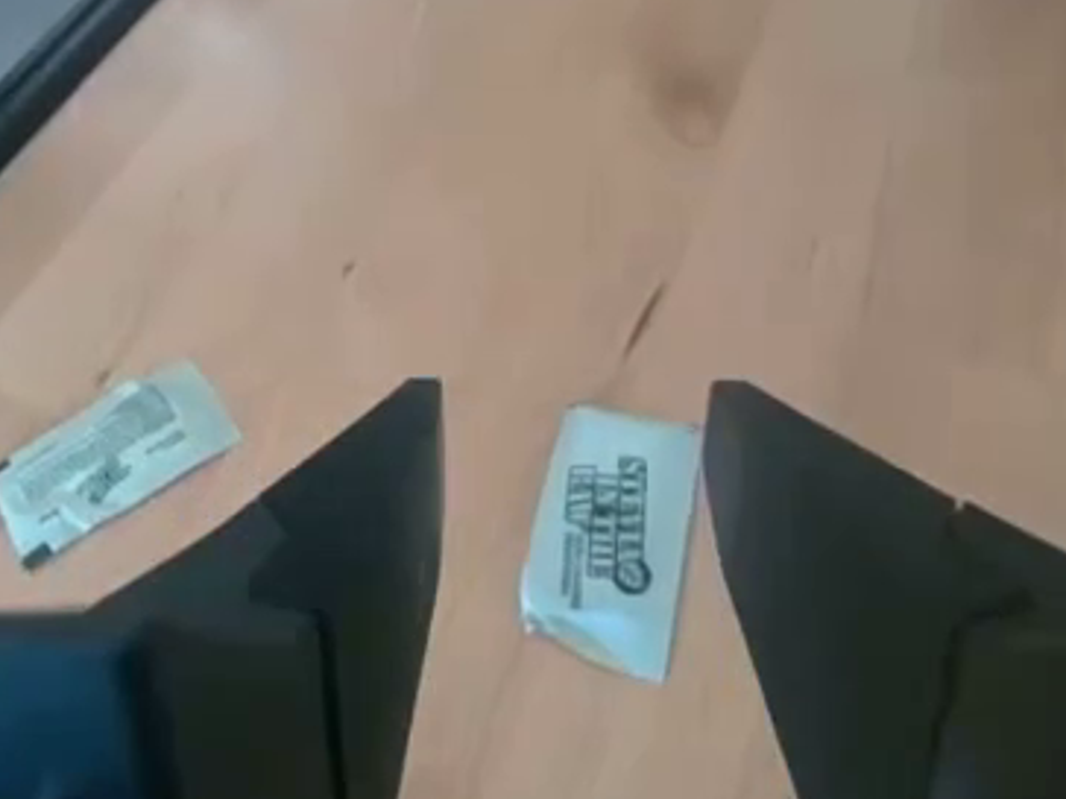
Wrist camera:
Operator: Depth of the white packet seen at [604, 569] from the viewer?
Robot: About 21cm.
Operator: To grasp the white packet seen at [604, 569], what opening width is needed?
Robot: About 3cm.
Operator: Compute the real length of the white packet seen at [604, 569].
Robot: About 6cm.
